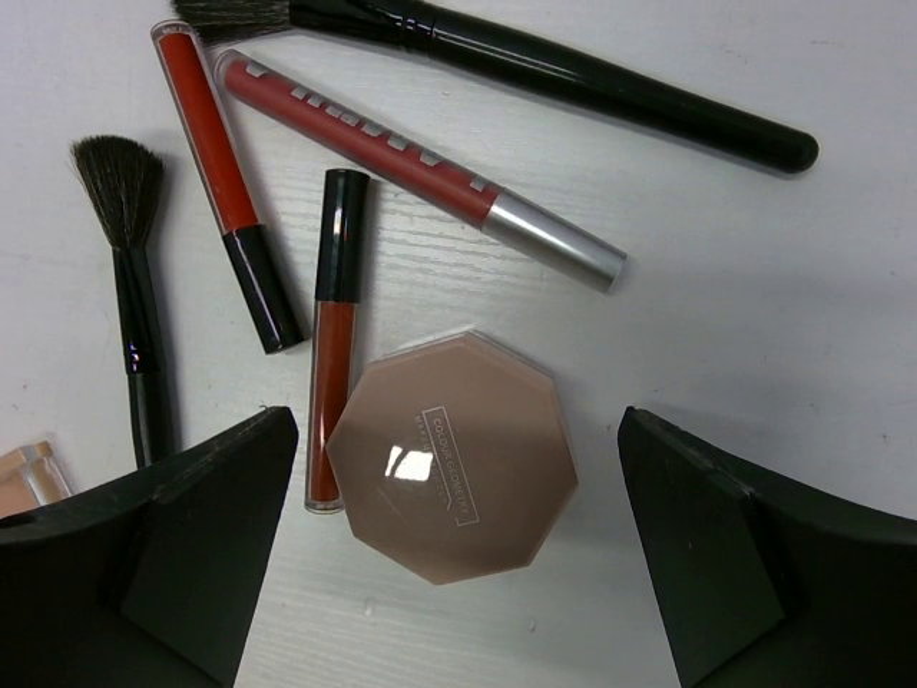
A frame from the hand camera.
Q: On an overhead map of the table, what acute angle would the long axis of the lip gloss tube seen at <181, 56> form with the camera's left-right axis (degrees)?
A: 70
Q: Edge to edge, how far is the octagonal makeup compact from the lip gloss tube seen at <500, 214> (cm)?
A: 2.7
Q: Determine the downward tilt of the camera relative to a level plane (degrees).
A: 80
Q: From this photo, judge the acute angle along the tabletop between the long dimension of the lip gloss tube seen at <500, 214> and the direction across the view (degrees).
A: 28
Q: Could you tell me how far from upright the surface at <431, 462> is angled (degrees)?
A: 88
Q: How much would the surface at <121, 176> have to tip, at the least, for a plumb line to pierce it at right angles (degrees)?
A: 23
